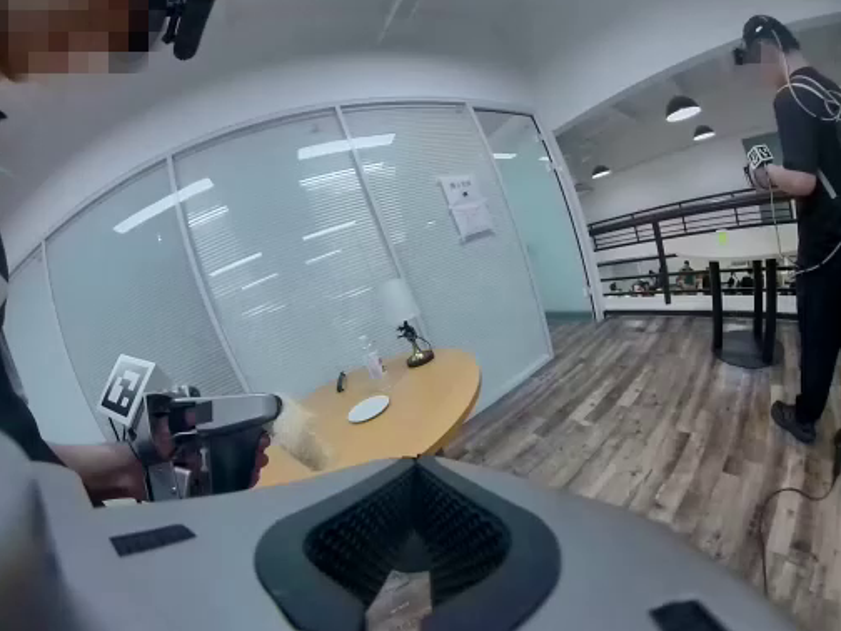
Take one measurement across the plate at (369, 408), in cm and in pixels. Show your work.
Actual size: about 15.9 cm
Edge pixels: (348, 420), (389, 399)
Apparent size = sqrt((389 - 348)^2 + (420 - 399)^2) = 46 px
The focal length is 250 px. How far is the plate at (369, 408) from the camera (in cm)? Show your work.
Depth = focal length * actual size / apparent size = 250 * 15.9 / 46 = 86.4 cm
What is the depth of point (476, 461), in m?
1.388
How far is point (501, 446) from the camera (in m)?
1.421
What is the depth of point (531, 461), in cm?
122.1
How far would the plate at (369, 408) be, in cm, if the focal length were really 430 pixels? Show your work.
Depth = focal length * actual size / apparent size = 430 * 15.9 / 46 = 148.6 cm
